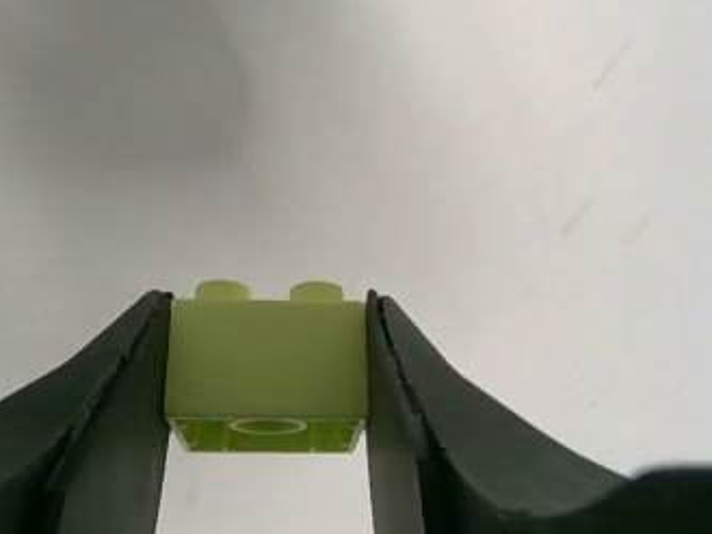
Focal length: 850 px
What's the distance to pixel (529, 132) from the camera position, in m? It's roughly 0.234 m from the lens.
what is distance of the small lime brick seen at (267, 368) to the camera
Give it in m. It's 0.135 m away.
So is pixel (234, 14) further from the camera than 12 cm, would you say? yes
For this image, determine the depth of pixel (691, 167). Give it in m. Around 0.252 m.
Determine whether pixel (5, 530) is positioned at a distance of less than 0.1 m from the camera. yes
